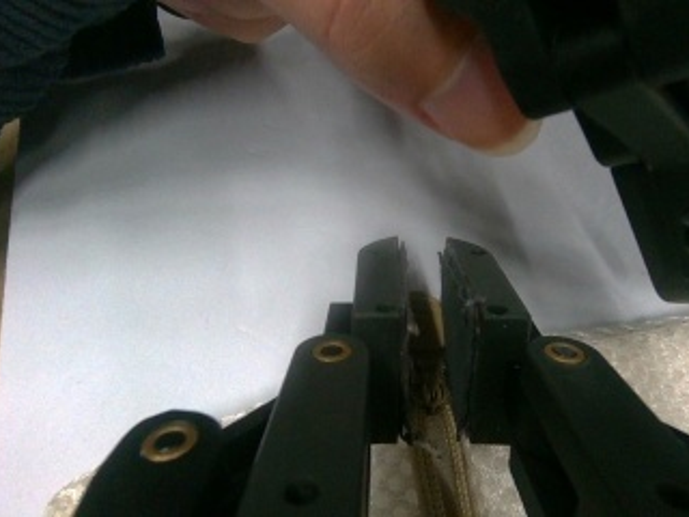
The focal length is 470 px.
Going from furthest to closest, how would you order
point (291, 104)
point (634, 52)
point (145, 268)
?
1. point (291, 104)
2. point (145, 268)
3. point (634, 52)

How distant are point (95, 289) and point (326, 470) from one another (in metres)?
0.10

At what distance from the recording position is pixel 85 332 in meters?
0.12

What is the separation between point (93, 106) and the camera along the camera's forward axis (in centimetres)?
15.0

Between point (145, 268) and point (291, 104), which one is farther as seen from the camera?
point (291, 104)

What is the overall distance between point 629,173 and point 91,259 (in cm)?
12.6

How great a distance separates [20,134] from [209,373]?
99 mm

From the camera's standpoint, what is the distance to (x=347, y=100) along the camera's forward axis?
0.15 metres

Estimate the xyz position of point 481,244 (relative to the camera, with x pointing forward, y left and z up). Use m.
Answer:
(0.122, -0.036, 0.004)

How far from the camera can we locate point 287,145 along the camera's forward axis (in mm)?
139

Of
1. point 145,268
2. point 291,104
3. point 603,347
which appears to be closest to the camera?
point 603,347

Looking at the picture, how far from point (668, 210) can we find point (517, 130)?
2.9cm

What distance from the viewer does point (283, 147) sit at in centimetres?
13.9

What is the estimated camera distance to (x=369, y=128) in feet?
0.46

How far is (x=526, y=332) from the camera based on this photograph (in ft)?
0.23

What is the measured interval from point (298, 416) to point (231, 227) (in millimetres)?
81

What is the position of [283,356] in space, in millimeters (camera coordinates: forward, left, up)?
(113, 14, -23)

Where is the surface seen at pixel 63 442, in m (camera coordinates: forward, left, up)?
(0.108, 0.062, -0.041)

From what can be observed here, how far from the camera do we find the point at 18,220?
134mm

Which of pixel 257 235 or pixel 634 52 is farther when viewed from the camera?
pixel 257 235

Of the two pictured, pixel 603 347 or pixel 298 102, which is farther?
pixel 298 102

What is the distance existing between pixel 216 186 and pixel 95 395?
6.1 cm

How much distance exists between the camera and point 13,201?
0.14 metres
